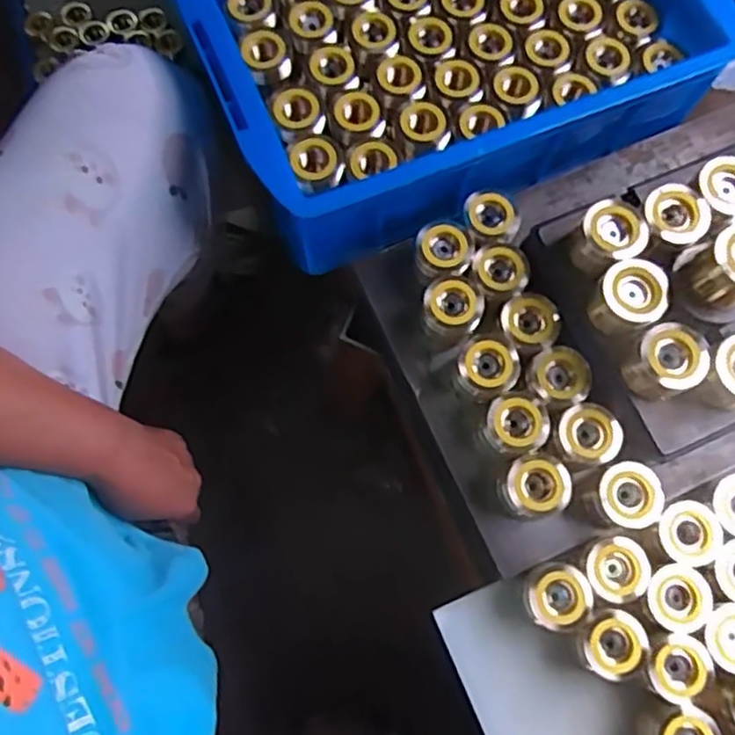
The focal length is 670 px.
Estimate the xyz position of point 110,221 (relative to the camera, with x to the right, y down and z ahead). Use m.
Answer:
(-0.176, -0.100, 0.457)

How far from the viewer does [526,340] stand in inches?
17.87

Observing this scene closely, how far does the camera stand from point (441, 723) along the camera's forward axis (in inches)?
29.41

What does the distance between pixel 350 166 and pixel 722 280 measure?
24.7 cm

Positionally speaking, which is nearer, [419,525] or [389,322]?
[389,322]

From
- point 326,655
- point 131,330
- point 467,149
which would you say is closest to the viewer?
point 467,149

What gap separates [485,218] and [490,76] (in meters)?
0.10

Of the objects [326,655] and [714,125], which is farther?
[326,655]

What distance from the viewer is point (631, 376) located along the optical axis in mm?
424

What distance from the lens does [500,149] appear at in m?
0.43

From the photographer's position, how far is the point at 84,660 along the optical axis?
0.36 m

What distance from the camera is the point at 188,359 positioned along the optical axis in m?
0.87

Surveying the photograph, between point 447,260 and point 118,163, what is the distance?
0.23 metres

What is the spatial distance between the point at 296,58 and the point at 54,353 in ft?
0.91

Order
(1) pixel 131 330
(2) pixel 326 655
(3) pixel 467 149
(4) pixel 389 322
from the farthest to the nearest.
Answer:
(2) pixel 326 655 → (1) pixel 131 330 → (4) pixel 389 322 → (3) pixel 467 149

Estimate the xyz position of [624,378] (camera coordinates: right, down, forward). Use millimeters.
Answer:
(165, 7, 428)

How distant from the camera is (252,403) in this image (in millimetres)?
884

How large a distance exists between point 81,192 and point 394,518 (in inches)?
22.37

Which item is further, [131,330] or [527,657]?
[131,330]

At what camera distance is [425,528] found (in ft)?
2.79

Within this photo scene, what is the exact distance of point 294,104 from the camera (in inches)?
18.58

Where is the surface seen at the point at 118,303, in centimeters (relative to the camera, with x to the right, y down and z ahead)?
(-18.6, -4.8, 50.0)

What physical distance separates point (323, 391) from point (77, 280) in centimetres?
45.7
